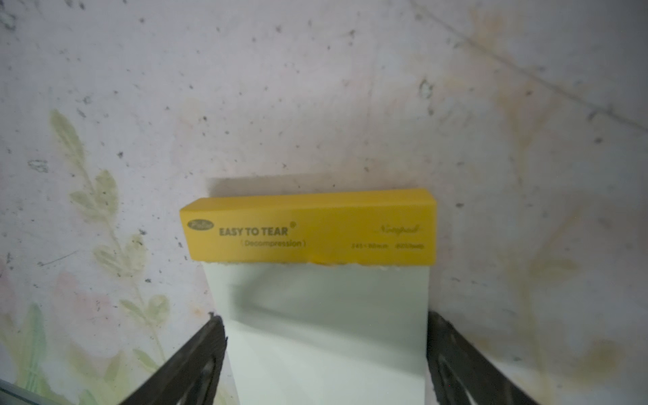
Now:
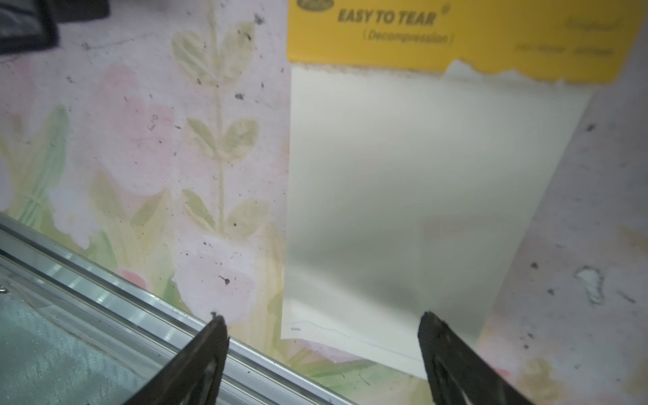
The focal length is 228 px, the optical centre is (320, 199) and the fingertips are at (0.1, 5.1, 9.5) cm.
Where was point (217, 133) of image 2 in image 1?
[142, 306]
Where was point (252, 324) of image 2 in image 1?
out of view
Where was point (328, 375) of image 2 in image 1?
out of view
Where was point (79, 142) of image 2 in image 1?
[52, 326]
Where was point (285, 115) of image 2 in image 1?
[182, 288]
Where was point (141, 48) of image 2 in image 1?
[75, 259]
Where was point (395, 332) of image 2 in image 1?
out of view
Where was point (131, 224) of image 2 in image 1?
[105, 381]
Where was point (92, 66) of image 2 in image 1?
[47, 275]
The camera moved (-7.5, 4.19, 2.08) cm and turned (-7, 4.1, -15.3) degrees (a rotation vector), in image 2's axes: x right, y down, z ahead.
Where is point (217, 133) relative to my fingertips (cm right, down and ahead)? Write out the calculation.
Same point in image 1: (142, 306)
Lens distortion: small
Corrected for the turn = (142, 306) rotated by (7, -4.1, 15.3) degrees = (102, 226)
Parallax in x = 102 - 217 = -115 px
Pixels from centre = 102 - 320 = -218 px
Depth = (focal length · move right - pixels from centre · move ahead) / parallax = (228 · (-7.5) - (-218) · 2.08) / (-115) = (-1710 - (-453.44)) / (-115) = -1256.56 / (-115) = 10.9 cm
Right of the camera ≈ -5.0 cm
Down from the camera ≈ -3.0 cm
From the fingertips = (right, down, depth) - fingertips = (-5.0, -3.0, 10.9) - (0.1, 5.1, 9.5) = (-5.1, -8.1, 1.4) cm
Between the fingers? no
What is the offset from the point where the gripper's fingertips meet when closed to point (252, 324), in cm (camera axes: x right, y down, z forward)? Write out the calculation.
Same point in image 1: out of view, so can't triangulate
Depth by eye ≈ 15.0 cm
Right of the camera ≈ -4.5 cm
Down from the camera ≈ 7.7 cm
From the fingertips = (right, down, depth) - fingertips = (-4.5, 7.7, 15.0) - (0.1, 5.1, 9.5) = (-4.6, 2.6, 5.5) cm
Between the fingers? no
